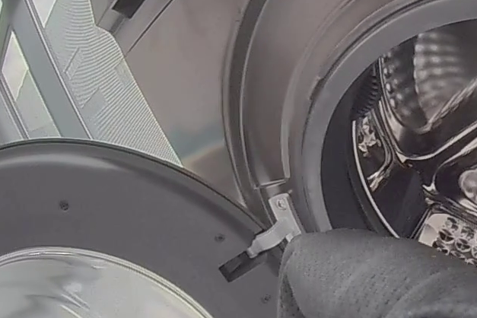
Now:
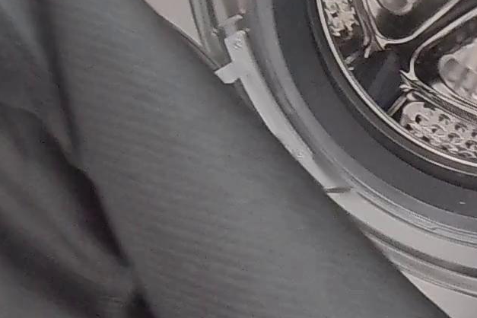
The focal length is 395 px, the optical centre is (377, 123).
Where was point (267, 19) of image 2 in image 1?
[314, 186]
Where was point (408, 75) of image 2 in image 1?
[430, 189]
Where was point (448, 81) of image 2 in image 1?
[468, 193]
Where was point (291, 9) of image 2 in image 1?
[335, 175]
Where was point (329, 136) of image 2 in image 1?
hidden
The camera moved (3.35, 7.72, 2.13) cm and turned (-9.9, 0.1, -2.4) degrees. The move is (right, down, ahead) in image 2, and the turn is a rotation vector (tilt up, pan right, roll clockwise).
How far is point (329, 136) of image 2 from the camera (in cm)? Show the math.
Same point in image 1: hidden, so can't triangulate
Depth ≈ 33.2 cm
